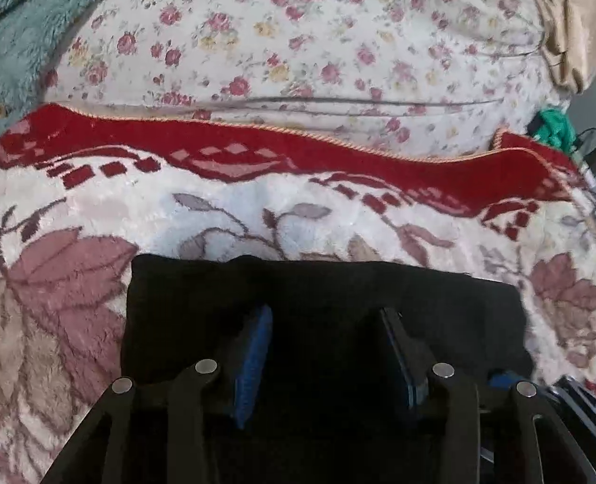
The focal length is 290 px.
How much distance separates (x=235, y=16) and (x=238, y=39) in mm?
34

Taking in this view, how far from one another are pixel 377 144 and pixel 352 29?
177mm

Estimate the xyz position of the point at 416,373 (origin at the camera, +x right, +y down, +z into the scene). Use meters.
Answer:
(0.034, 0.039, 0.074)

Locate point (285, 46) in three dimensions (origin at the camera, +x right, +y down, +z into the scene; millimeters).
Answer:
(-20, -239, 298)

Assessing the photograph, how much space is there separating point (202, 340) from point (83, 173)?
0.186m

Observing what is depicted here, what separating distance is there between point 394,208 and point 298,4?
0.292m

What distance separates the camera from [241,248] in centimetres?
18.5

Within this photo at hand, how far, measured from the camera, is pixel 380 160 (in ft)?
1.237

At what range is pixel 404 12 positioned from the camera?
0.331 m

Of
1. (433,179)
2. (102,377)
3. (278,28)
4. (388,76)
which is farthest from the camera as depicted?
(433,179)

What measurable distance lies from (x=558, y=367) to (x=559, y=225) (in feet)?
0.736

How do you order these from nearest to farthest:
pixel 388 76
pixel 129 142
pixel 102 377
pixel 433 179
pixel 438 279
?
pixel 102 377 < pixel 438 279 < pixel 129 142 < pixel 388 76 < pixel 433 179

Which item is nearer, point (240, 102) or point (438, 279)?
point (438, 279)

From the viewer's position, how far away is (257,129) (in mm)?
325

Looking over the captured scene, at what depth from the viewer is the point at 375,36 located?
0.327m

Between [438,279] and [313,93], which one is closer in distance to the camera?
[438,279]

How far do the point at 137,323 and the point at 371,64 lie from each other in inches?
15.58

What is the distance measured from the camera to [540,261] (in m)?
0.311

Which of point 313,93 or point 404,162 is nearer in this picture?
point 313,93

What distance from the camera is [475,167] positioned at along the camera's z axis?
416 millimetres

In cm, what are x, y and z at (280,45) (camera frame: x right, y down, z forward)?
(-2.7, -23.9, 29.5)

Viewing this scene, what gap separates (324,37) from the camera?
1.008 feet

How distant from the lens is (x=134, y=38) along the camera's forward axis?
0.239 meters
